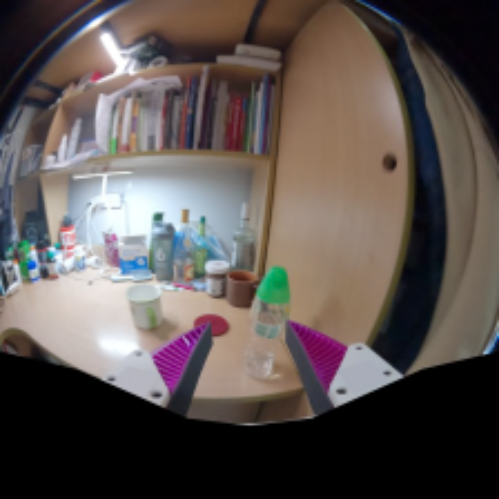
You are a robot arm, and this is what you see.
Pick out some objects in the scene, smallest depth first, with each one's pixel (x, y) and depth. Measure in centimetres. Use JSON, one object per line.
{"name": "clear bottle with green cap", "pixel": [270, 306], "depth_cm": 28.6}
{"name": "white mug", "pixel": [143, 299], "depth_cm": 46.3}
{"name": "book", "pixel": [123, 148], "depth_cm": 47.6}
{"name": "red round coaster", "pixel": [219, 326], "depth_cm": 48.3}
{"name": "book", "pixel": [219, 121], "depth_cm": 52.1}
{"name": "brown mug", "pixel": [241, 284], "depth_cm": 57.6}
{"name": "blue and white box", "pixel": [132, 250], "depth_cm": 67.7}
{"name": "clear glass bottle", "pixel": [243, 241], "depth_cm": 68.0}
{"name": "clear glass bottle", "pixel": [199, 252], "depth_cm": 72.1}

